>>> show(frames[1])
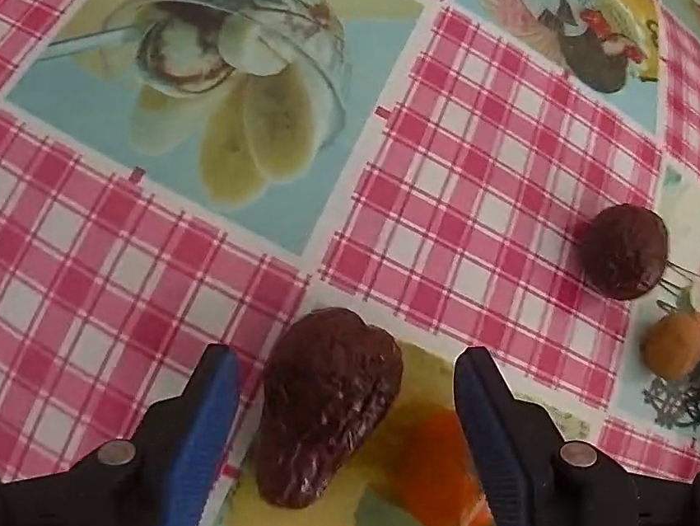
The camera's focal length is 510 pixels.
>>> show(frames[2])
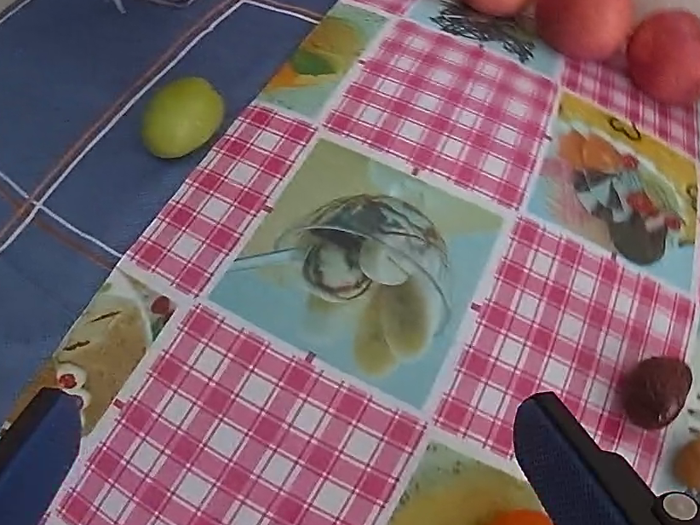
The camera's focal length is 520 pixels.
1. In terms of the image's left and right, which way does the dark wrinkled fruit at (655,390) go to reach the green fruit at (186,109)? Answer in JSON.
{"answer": "left"}
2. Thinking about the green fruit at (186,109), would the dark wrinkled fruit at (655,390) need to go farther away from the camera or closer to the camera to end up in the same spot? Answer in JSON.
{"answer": "farther"}
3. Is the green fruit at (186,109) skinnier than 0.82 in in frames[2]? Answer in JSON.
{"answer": false}
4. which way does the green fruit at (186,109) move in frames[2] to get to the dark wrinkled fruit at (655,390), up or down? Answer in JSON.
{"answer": "down"}
